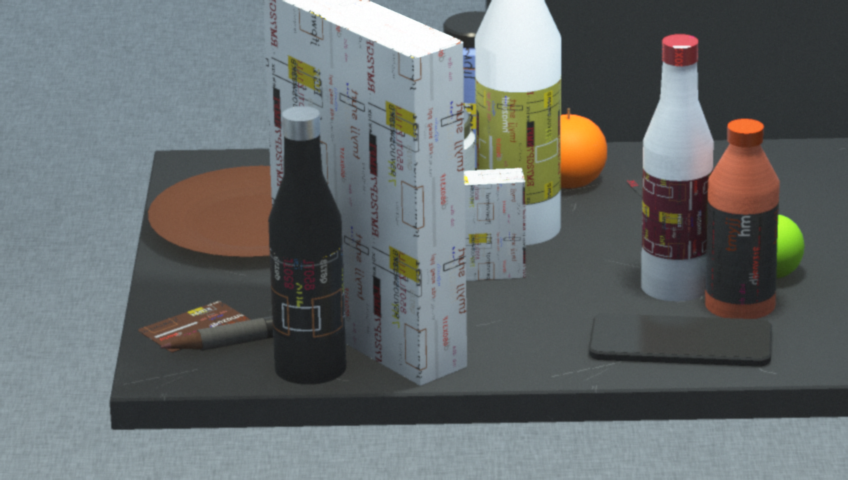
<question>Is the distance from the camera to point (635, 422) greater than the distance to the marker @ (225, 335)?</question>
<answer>yes</answer>
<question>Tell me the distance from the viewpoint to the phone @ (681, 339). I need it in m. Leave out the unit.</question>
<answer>2.59</answer>
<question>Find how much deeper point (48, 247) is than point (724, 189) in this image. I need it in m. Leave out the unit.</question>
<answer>2.03</answer>
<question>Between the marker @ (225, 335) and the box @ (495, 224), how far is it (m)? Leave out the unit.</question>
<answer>0.27</answer>
